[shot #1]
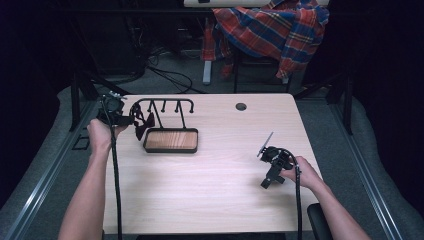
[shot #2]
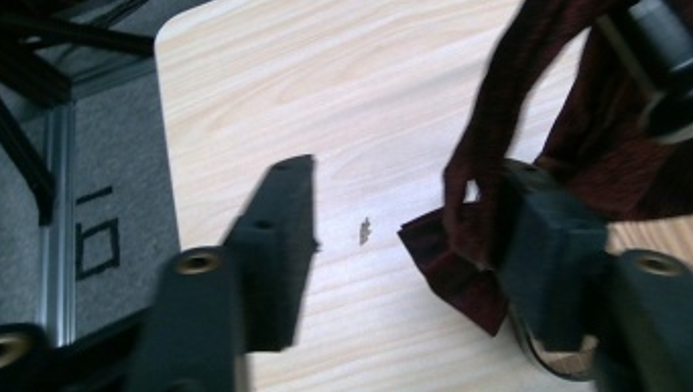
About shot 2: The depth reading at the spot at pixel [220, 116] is 31 cm.
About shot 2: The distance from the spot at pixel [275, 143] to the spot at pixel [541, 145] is 16 cm.
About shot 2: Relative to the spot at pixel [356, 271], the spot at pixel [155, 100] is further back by 95 cm.
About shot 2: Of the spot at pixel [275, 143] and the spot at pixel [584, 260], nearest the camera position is the spot at pixel [584, 260].
